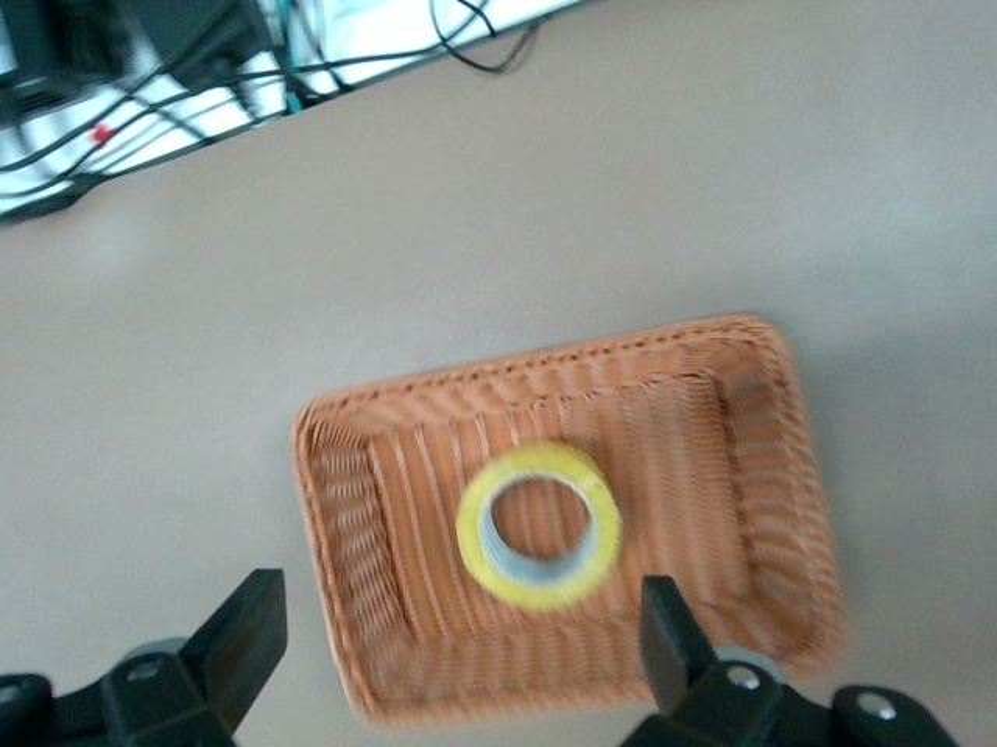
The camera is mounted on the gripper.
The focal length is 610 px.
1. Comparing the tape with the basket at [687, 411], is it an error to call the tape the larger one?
yes
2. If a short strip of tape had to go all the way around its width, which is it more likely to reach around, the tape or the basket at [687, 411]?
the tape
